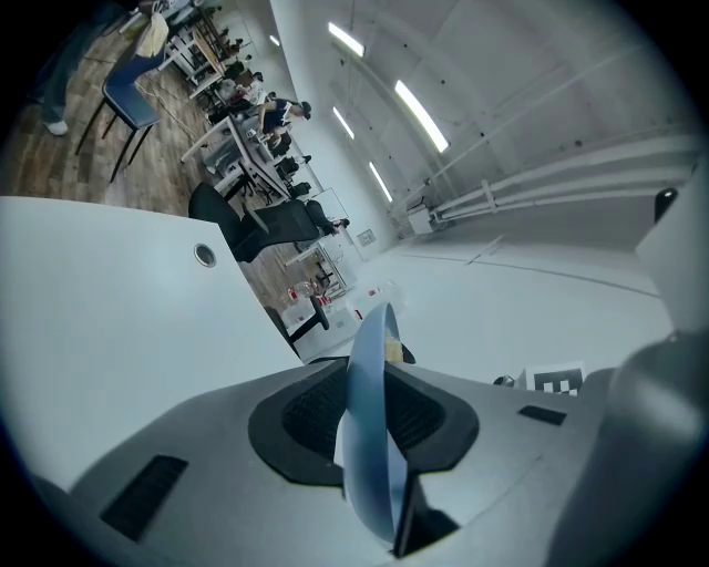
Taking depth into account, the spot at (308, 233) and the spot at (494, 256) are 5.7 ft apart.
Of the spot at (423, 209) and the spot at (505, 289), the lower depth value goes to the spot at (505, 289).
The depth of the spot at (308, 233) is 4.0 ft.
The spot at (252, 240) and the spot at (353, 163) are 17.3 ft apart.
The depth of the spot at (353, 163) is 15.8 ft.
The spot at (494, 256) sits 4.5 ft from the camera.
